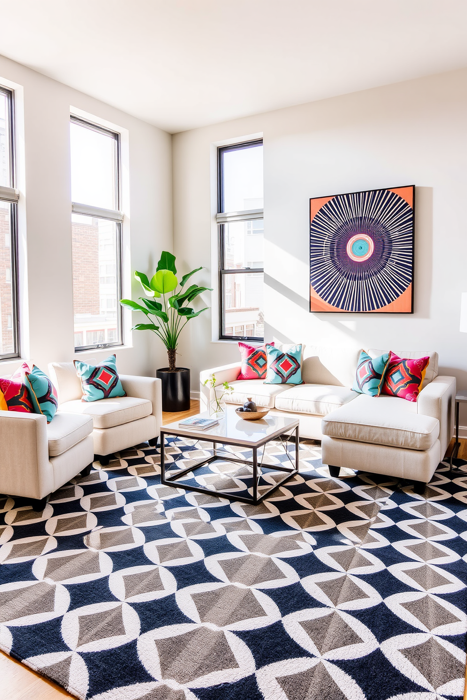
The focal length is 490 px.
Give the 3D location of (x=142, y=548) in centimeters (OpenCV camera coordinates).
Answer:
(-45, 99, 244)

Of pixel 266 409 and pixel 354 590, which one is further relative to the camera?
pixel 266 409

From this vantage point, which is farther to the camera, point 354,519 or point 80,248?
point 80,248

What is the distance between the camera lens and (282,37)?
3.68 meters

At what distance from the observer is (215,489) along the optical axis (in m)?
3.21

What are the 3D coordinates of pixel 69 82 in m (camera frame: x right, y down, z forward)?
(-1.49, -2.44, 4.46)

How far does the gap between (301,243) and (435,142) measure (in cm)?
151

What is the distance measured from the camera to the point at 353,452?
3.29 m

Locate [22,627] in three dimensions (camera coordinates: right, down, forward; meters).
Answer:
(-0.80, 1.05, 1.86)

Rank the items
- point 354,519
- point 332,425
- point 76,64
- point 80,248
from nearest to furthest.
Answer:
point 354,519 < point 332,425 < point 76,64 < point 80,248

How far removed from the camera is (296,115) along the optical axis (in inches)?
197

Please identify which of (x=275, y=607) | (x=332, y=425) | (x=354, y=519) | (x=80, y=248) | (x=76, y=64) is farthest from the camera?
(x=80, y=248)

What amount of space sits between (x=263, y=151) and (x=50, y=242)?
2.43 meters

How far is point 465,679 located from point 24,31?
457 cm

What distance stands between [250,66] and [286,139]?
1.05 meters

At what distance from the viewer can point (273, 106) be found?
5043 millimetres

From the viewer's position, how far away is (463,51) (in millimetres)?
3867

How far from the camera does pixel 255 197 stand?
217 inches

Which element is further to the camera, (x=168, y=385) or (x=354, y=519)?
(x=168, y=385)

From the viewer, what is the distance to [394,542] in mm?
2484

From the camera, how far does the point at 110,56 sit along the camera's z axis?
397 centimetres

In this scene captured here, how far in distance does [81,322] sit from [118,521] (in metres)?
2.63

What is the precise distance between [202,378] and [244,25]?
2834 millimetres
